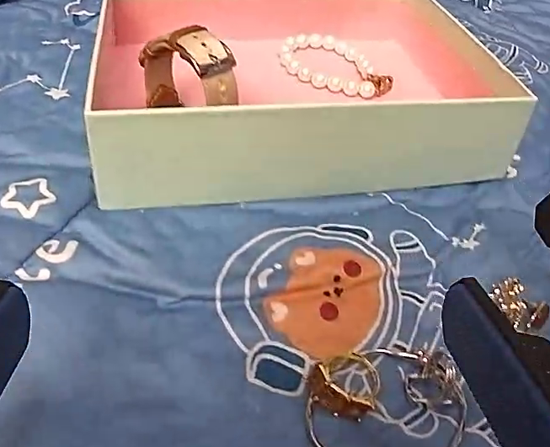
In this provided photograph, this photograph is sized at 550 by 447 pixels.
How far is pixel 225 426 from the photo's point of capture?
0.474 feet

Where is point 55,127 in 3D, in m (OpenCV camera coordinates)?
(-0.105, -0.044, 0.228)

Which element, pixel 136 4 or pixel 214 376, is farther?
pixel 136 4

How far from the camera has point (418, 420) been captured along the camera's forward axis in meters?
0.152

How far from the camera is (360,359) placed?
0.168m

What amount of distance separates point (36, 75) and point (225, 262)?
16.1cm

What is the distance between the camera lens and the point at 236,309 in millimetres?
175

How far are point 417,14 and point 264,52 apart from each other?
103 mm

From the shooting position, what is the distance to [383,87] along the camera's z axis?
288mm

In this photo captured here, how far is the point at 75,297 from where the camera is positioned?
167 mm

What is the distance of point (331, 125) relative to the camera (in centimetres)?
19.6

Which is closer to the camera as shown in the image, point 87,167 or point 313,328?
point 313,328

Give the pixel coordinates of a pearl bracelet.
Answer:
[334, 67]

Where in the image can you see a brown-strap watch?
[188, 76]

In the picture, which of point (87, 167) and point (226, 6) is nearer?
point (87, 167)

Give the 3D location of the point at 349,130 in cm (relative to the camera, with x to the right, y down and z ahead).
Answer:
(2.9, -3.6, 19.9)

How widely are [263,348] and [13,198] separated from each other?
0.116 meters

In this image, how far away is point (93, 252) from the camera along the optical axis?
0.182 meters

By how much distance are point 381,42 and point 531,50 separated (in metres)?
0.135

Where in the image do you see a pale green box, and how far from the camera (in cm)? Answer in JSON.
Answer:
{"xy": [301, 147], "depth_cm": 20.0}
